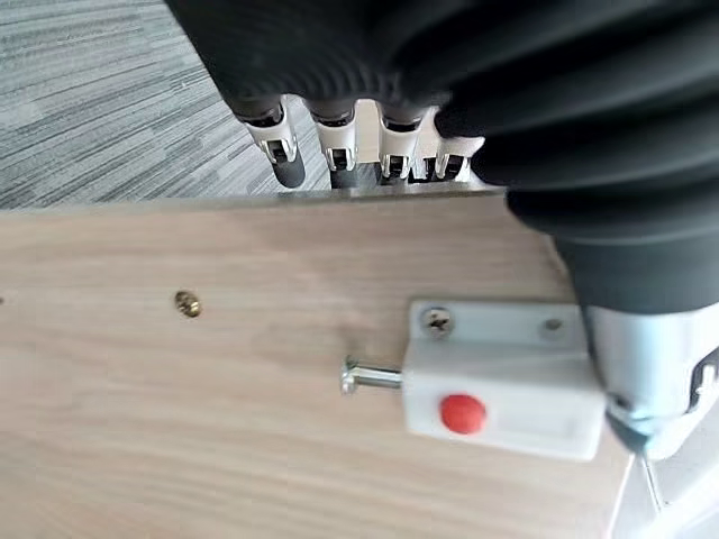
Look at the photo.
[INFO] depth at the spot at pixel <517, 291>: 8.9 cm
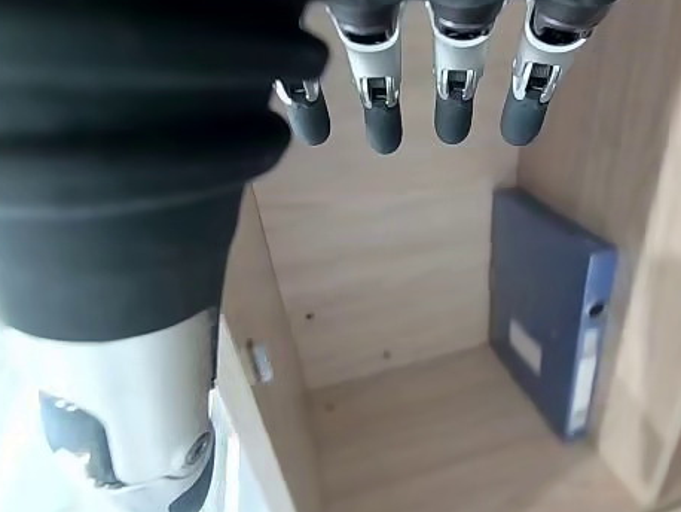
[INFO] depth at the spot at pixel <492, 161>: 63.6 cm
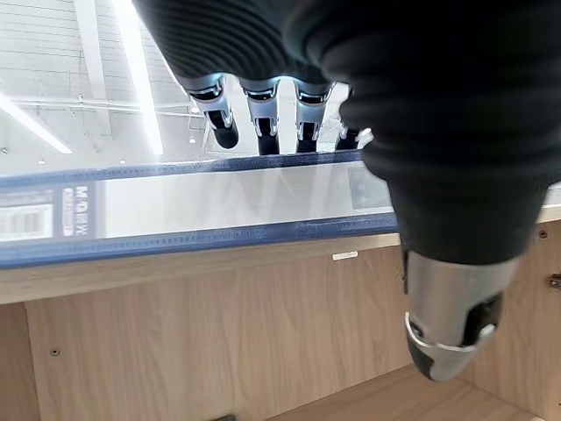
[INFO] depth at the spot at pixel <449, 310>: 7.1 cm
